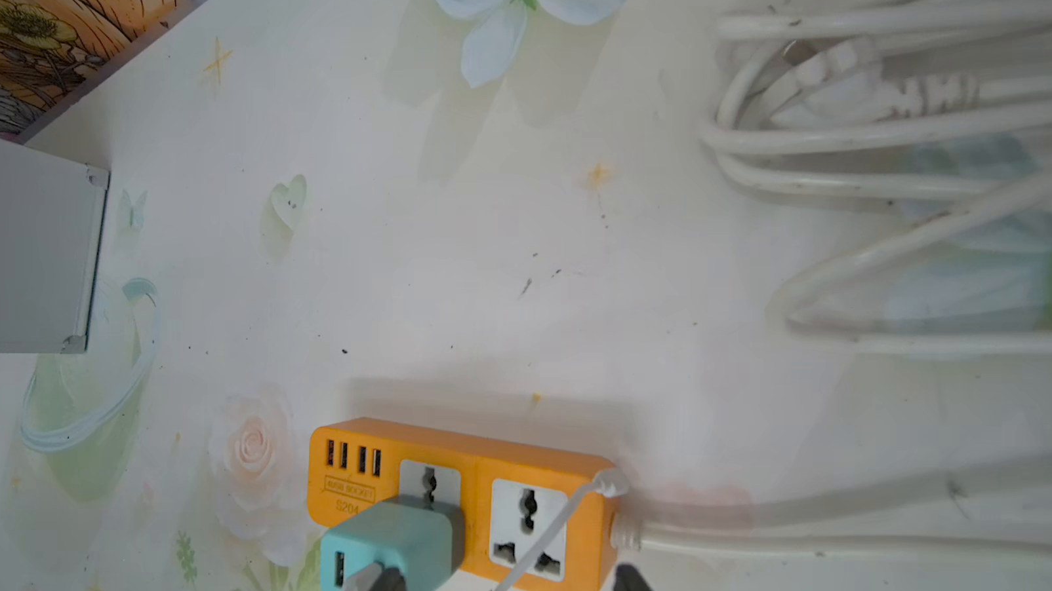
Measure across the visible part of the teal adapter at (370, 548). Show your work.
Physical size ≈ 5.6 cm
Edges: (321, 544), (462, 556)
Size in the image = sqrt((462 - 321)^2 + (556 - 544)^2) = 142 px
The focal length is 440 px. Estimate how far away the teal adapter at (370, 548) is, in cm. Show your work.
Distance = focal length * physical size / size in the image = 440 * 5.6 / 142 = 17.4 cm
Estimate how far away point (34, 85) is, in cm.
45.9
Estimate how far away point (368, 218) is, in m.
0.268
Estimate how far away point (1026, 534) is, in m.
0.143
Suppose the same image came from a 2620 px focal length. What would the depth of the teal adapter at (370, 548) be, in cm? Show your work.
Distance = focal length * physical size / size in the image = 2620 * 5.6 / 142 = 103.3 cm
